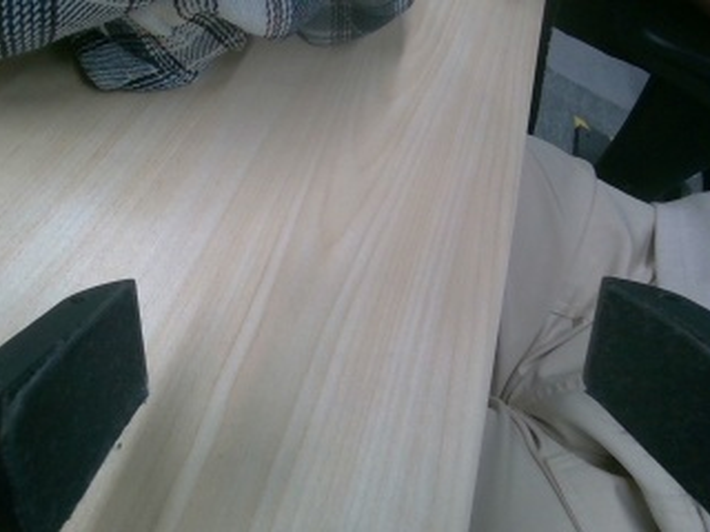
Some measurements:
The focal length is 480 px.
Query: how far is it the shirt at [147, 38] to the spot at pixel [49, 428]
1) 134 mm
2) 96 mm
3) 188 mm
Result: 1) 134 mm
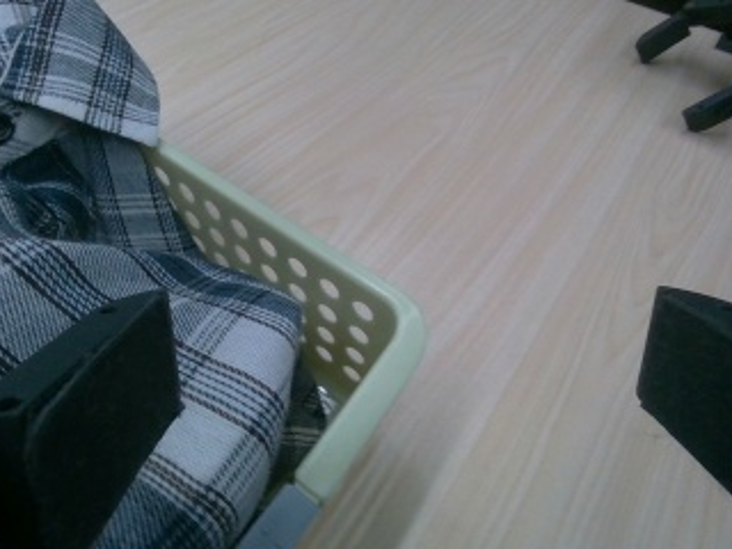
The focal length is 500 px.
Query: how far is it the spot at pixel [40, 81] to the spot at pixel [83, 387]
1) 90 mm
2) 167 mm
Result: 2) 167 mm
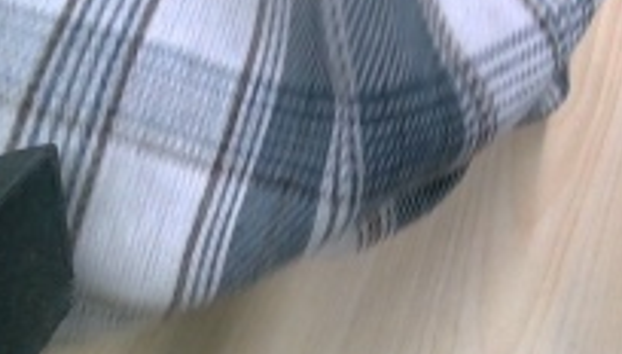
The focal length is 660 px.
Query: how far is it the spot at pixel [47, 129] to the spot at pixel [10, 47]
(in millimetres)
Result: 14 mm.
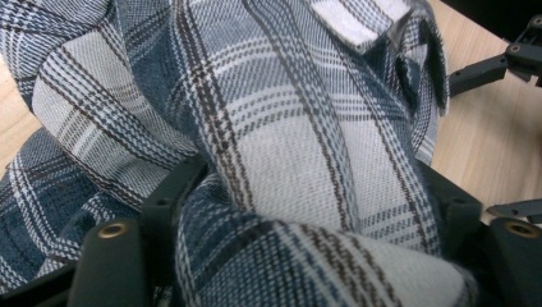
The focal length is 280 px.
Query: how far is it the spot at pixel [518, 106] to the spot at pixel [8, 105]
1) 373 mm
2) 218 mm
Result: 1) 373 mm
